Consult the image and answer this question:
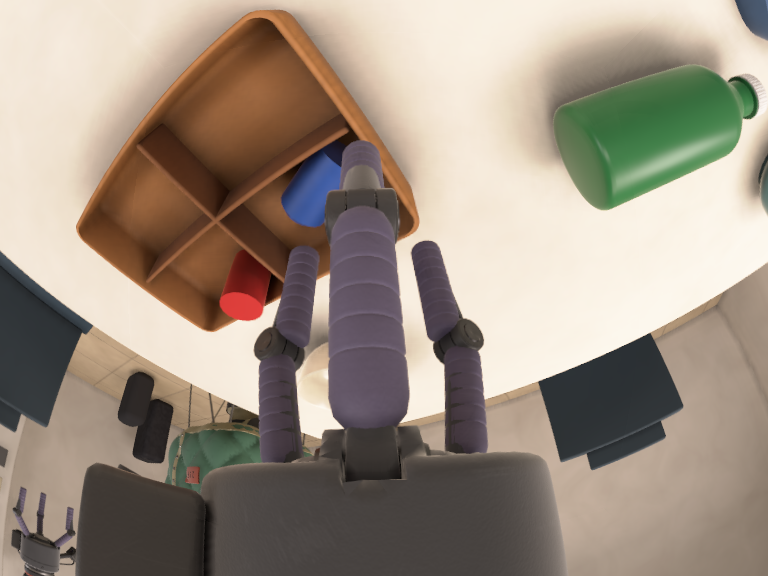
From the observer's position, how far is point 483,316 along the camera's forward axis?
288 mm

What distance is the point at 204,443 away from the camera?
0.620 m

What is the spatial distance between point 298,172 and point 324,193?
19mm

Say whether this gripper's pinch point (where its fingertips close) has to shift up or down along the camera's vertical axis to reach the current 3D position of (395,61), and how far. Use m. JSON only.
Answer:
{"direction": "up", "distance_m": 0.089}

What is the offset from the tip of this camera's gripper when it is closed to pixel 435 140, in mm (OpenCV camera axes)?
(36, -61, 31)

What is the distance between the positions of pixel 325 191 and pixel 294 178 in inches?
0.79

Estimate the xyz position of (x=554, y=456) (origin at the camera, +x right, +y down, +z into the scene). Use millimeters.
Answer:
(1334, 1319, 2074)

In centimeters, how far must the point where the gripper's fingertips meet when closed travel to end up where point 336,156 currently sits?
4.6

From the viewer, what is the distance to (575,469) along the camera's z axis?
1.922 metres

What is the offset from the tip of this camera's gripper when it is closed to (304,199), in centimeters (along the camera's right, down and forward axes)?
(-3.1, -2.4, 2.0)

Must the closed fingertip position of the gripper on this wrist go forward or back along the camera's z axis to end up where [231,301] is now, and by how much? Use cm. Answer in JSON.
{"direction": "forward", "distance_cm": 4.9}

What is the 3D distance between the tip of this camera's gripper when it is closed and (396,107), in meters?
0.075

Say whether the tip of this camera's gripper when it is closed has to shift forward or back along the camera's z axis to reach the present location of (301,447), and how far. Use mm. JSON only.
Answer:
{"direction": "back", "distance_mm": 40}

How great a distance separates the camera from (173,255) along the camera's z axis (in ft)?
0.549

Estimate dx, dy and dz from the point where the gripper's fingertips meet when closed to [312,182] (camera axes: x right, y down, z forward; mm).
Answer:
(-26, -30, 14)

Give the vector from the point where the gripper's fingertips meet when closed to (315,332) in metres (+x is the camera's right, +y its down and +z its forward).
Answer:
(-0.054, 0.059, 0.158)

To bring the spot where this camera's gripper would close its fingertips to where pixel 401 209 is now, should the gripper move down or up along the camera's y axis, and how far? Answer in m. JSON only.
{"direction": "up", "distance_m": 0.025}

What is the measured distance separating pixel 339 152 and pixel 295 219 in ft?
0.132

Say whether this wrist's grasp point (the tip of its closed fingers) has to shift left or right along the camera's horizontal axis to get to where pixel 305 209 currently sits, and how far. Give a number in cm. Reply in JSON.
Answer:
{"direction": "left", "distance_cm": 3.1}

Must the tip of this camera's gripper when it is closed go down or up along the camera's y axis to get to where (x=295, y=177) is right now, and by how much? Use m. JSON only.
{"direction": "up", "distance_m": 0.036}
